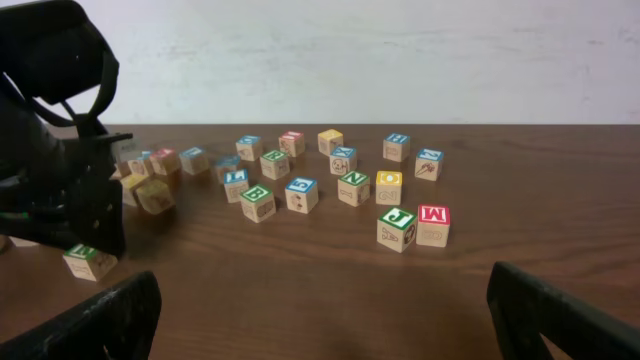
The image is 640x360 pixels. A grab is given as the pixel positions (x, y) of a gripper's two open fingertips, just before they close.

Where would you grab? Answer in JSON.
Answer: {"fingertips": [[282, 197], [326, 198]]}

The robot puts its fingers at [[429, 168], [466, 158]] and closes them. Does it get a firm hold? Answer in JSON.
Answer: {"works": false, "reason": "finger_hits_object"}

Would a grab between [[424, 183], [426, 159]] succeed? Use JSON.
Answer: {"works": true}

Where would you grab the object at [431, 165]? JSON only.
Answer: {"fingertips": [[410, 173], [446, 170]]}

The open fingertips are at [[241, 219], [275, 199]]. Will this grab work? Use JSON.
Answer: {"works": true}

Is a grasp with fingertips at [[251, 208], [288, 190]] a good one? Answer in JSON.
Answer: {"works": false, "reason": "finger_hits_object"}

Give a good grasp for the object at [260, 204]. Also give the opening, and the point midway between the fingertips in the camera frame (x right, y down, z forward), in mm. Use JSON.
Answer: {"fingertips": [[236, 224], [278, 194]], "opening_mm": 71, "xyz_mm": [-71, 37, 399]}

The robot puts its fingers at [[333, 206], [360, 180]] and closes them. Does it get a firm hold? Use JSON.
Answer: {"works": true}

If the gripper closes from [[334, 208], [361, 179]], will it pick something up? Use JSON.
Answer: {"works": true}

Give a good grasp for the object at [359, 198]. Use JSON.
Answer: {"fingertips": [[336, 186], [366, 209]]}

